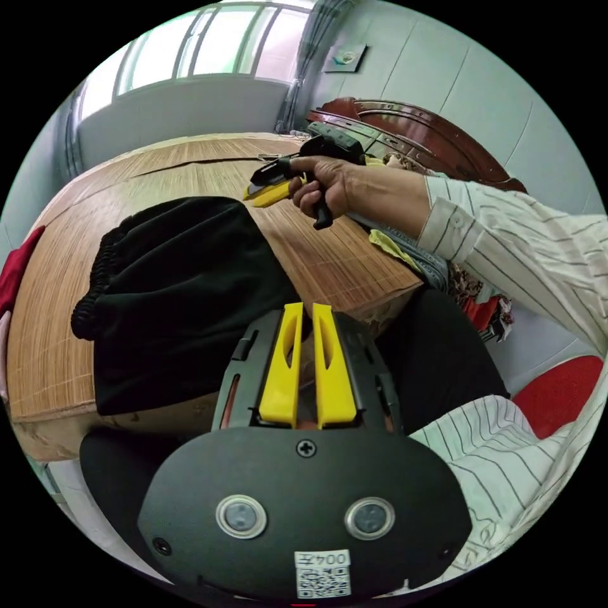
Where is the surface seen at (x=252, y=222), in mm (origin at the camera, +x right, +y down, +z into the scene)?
(-112, -184, 343)

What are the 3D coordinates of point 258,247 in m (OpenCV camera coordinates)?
(-0.091, -0.121, 0.327)

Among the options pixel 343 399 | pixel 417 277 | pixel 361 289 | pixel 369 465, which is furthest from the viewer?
pixel 417 277

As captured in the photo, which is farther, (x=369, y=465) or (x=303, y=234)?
(x=303, y=234)

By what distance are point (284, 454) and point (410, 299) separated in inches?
21.81

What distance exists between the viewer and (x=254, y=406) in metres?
0.063

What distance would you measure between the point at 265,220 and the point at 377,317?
376 millimetres

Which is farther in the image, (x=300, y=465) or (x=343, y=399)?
(x=343, y=399)

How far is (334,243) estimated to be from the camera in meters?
0.445

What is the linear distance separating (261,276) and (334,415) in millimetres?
272

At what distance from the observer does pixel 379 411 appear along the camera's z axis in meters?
0.061

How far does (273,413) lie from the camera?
0.061 meters

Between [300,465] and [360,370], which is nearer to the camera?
[300,465]

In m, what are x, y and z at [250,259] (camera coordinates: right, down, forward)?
(-0.099, -0.091, 0.307)

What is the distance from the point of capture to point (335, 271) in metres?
0.388

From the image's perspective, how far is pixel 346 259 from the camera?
0.420 meters

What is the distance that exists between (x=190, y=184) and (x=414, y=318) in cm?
84.5

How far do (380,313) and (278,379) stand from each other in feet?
1.287

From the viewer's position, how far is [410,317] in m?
0.462

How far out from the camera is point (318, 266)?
0.382 meters

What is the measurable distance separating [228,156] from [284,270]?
32.68 inches

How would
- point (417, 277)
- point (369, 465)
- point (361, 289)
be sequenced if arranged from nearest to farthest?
point (369, 465)
point (361, 289)
point (417, 277)

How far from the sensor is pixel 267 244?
340 millimetres
